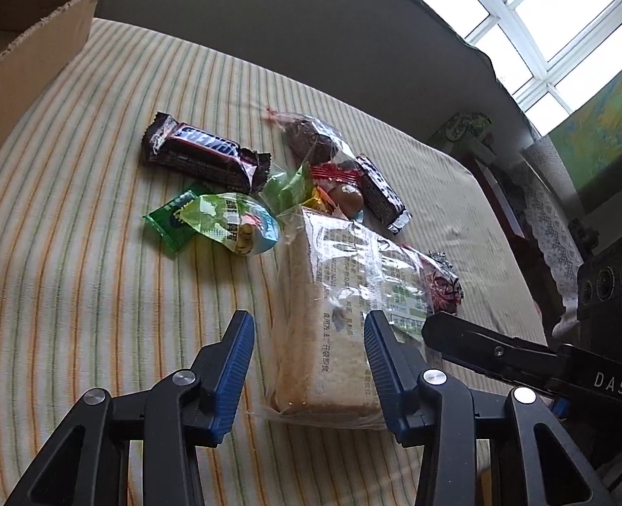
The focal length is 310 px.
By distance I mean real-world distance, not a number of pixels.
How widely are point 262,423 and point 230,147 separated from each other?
0.151 m

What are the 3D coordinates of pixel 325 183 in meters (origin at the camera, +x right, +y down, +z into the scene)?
(0.010, -0.051, 0.222)

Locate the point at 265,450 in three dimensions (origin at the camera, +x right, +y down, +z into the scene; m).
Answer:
(-0.020, 0.089, 0.119)

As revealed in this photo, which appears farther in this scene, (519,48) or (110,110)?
(519,48)

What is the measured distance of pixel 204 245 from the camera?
0.155m

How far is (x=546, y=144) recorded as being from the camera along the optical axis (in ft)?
3.142

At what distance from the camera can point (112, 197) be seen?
5.31 inches

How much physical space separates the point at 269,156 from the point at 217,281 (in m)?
0.095

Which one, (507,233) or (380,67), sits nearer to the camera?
(380,67)

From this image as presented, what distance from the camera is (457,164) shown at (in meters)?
0.476

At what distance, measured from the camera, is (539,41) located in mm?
1205

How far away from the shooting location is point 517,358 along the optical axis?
0.346 feet

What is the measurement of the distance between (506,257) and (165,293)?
0.468m

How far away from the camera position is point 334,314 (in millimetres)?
137

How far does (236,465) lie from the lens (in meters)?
0.108

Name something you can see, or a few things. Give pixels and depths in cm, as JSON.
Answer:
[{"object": "green candy packet", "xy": [213, 220], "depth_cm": 14.8}, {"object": "bagged sliced bread", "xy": [335, 306], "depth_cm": 14.0}]

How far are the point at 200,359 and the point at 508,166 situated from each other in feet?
4.651

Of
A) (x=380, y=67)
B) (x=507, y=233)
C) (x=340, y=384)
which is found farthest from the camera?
(x=507, y=233)
